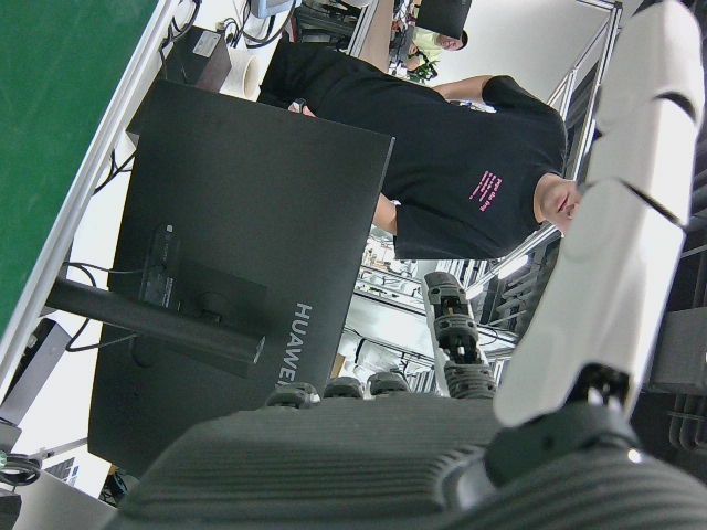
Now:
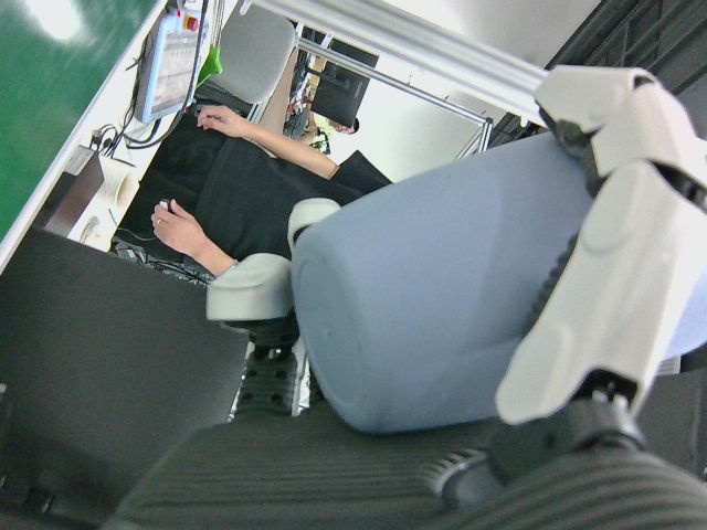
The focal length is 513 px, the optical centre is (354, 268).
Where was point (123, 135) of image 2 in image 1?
[242, 32]
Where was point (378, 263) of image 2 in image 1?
out of view
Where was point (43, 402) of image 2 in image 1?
[202, 238]
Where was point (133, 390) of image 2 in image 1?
[276, 222]
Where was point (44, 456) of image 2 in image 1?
[207, 285]
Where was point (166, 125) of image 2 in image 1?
[280, 21]
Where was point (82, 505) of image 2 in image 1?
[241, 325]
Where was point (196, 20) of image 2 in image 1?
out of view
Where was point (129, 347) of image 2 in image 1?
[270, 183]
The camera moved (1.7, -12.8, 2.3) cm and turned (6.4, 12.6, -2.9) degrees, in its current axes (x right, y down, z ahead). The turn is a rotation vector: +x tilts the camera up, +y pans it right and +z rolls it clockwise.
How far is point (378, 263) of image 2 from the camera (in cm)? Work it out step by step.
Match in image 1: out of view, so can't triangulate
Estimated depth: about 10.0 cm
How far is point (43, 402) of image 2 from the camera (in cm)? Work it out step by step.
Match in image 1: (202, 238)
Lens distortion: small
Corrected for the turn = (202, 238) rotated by (-6.4, -12.6, 2.9) degrees = (69, 284)
Shift in y = 284 - 402 = -118 px
Pixels from centre = 284 - 268 = 16 px
Depth = (focal length * move down - pixels from centre * move ahead) / shift = (513 * (-12.8) - 16 * 2.3) / (-118) = (-6566.4 - 36.8) / (-118) = -6603.2 / (-118) = 56.0 cm
